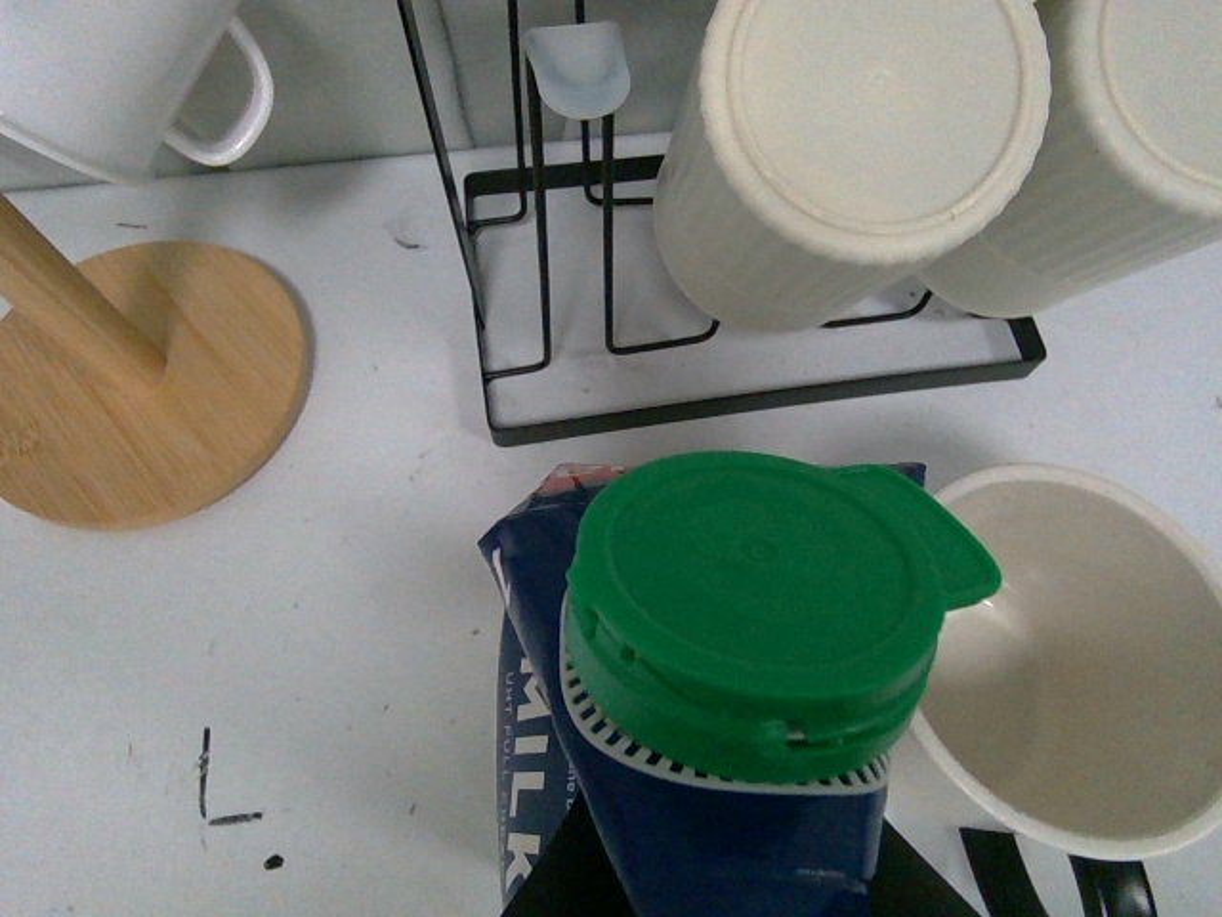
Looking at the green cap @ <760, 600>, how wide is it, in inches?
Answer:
1.2 in
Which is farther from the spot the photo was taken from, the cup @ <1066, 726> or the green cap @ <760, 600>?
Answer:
the cup
